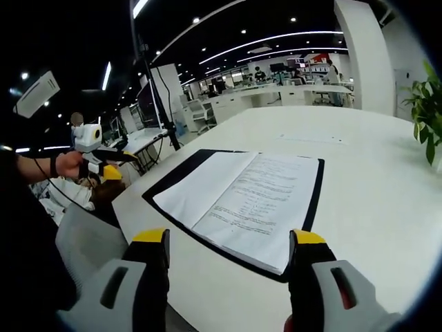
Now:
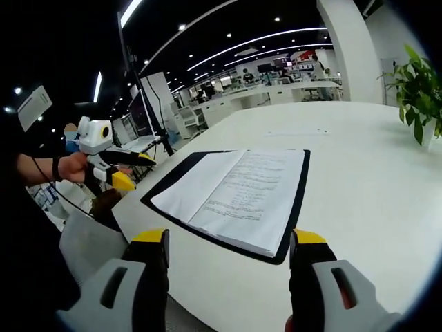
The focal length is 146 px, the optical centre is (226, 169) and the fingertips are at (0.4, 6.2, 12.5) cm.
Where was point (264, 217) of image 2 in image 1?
[275, 232]
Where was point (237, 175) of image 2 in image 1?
[248, 180]
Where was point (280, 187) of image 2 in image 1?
[292, 198]
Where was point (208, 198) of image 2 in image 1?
[214, 203]
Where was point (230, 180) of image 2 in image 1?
[239, 185]
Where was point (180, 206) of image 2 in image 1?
[184, 208]
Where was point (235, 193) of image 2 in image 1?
[245, 200]
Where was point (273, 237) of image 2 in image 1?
[283, 254]
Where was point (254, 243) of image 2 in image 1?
[262, 259]
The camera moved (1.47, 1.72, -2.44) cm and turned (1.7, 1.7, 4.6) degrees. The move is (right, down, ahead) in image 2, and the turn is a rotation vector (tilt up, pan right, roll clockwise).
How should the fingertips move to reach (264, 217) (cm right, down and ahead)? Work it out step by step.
In image 1: (275, 232)
Lens distortion: too large to triangulate
Depth by eye ≈ 23.2 cm
Right of the camera ≈ 6.3 cm
Down from the camera ≈ 8.2 cm
From the fingertips = (right, down, depth) - fingertips = (6.3, 8.2, 23.2) - (0.4, 6.2, 12.5) = (5.9, 2.0, 10.7) cm
Is that point where the fingertips would close? no
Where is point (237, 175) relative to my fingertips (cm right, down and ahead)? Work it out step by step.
In image 1: (248, 180)
Lens distortion: small
Without the rotation = (248, 180) rotated by (-1.7, -1.7, -4.6) degrees = (245, 183)
Shift in x = 245 - 237 = 8 px, too small to triangulate
Depth by eye ≈ 37.0 cm
Right of the camera = (x - centre x) × depth / focal length = (237 - 226) × 37.0 / 146 = 2.8 cm
Down from the camera = (y - centre y) × depth / focal length = (175 - 169) × 37.0 / 146 = 1.5 cm
From the fingertips = (right, down, depth) - fingertips = (2.8, 1.5, 37.0) - (0.4, 6.2, 12.5) = (2.4, -4.7, 24.5) cm
Is that point where the fingertips would close? no
